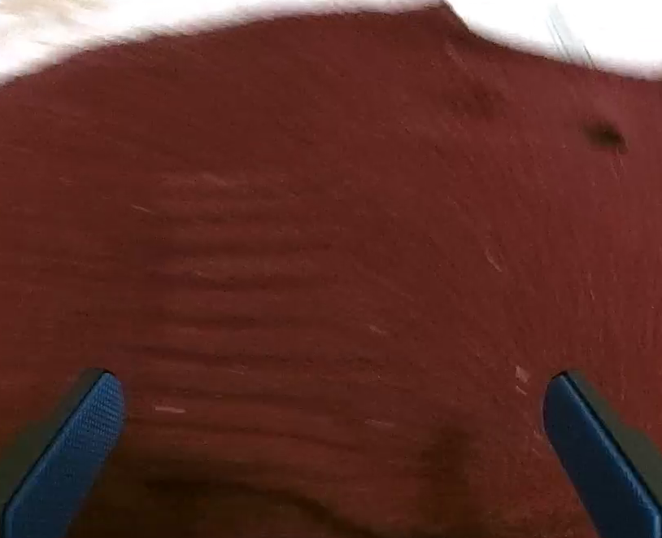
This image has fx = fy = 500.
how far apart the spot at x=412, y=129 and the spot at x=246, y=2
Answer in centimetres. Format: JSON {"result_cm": 10}
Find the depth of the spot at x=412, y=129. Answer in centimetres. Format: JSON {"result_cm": 18}
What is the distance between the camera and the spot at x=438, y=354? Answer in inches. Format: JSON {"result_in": 6}
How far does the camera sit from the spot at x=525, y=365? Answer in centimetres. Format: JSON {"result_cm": 16}
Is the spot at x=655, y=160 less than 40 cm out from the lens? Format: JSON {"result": true}
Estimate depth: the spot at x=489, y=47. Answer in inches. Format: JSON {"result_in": 8}
